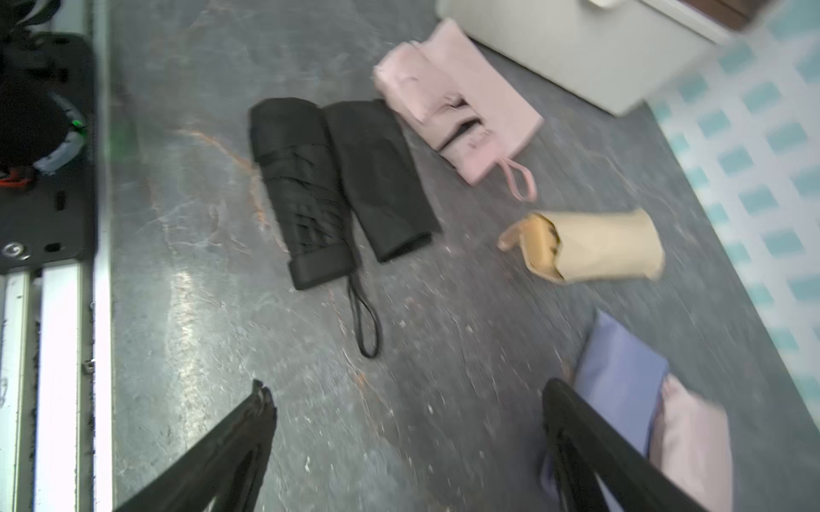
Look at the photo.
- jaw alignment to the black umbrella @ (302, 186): 8.7 cm to the left / 2.3 cm up
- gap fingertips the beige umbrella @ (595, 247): 29.1 cm
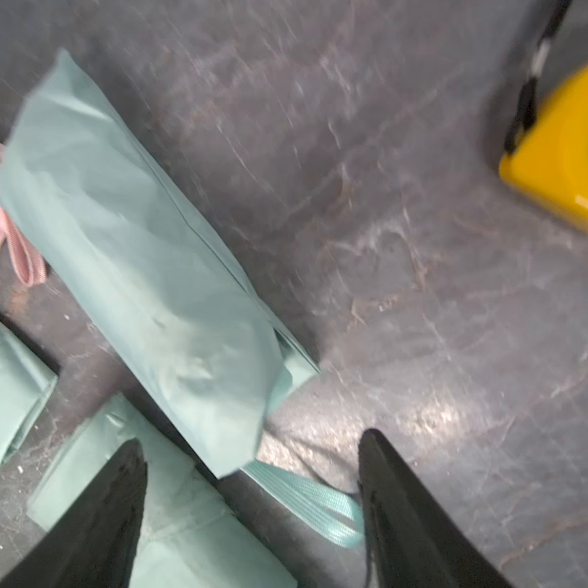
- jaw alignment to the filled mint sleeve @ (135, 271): 4.5 cm to the left / 2.7 cm up
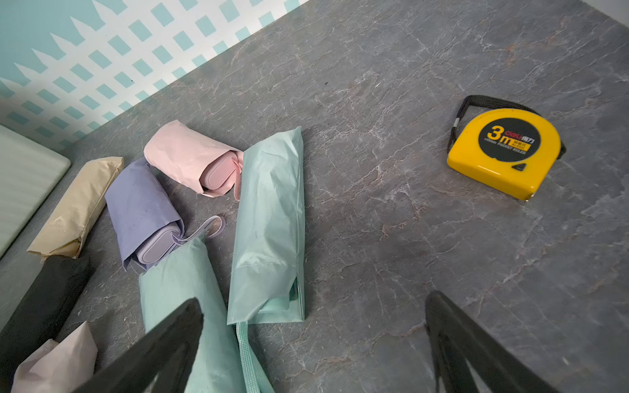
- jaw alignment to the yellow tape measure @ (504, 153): 13.9 cm to the right / 3.9 cm up
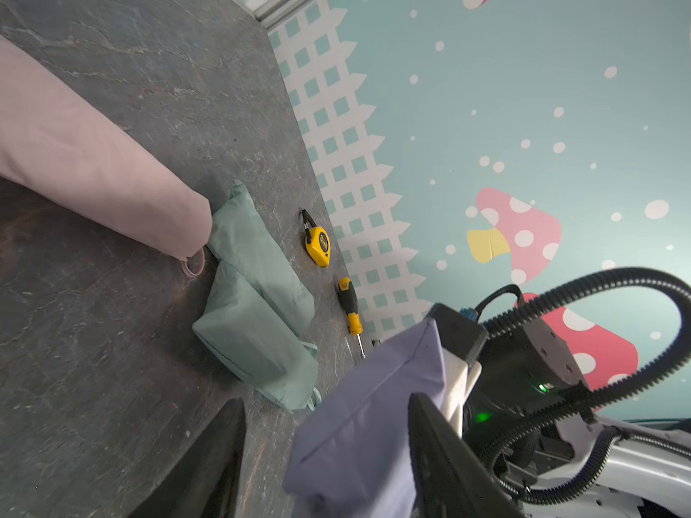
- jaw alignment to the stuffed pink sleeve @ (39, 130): 15.3 cm to the left / 7.2 cm up
